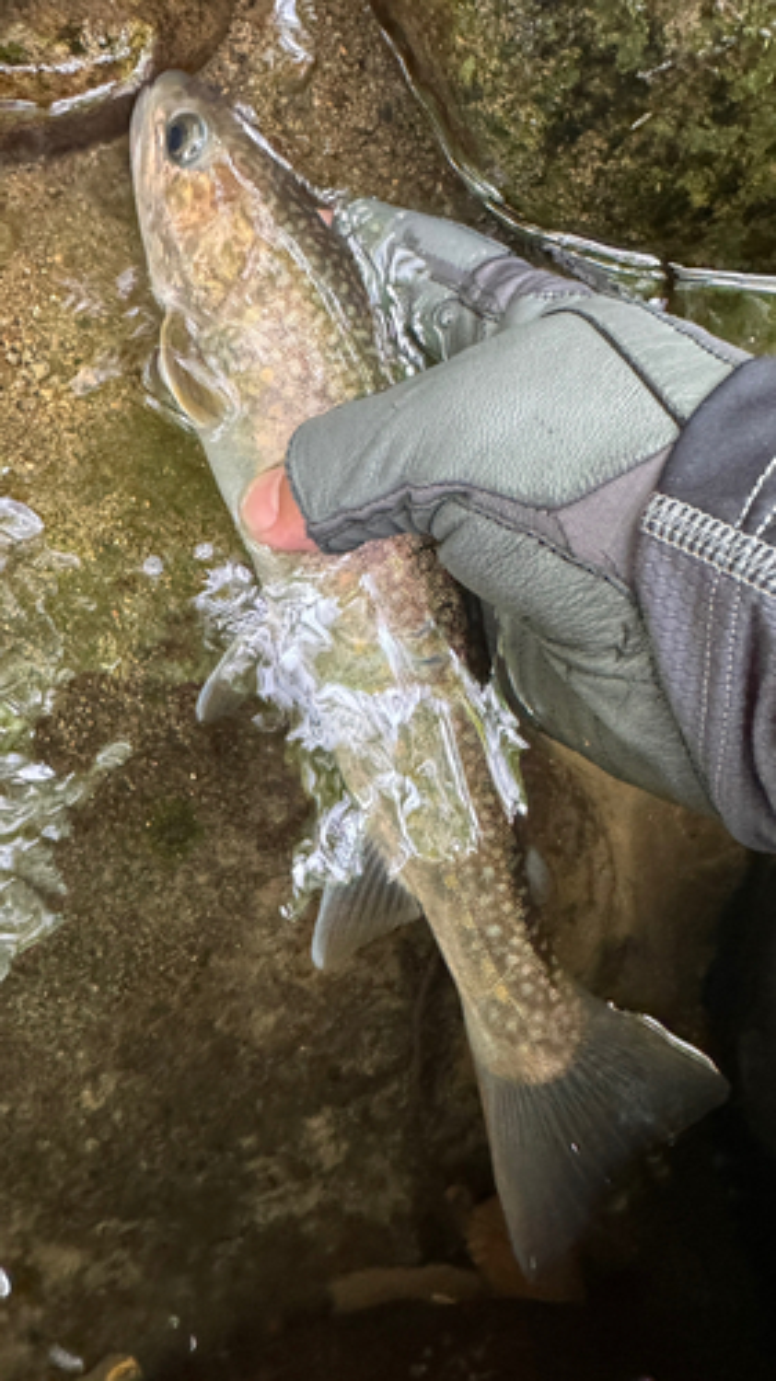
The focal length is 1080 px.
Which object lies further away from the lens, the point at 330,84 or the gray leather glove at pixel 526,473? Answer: The point at 330,84.
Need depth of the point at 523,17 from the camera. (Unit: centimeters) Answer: About 25.2 cm.
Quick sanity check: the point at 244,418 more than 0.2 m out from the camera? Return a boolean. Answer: True
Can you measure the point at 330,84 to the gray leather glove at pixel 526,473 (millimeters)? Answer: About 152 mm.
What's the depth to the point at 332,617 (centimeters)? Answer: About 26.1 cm.
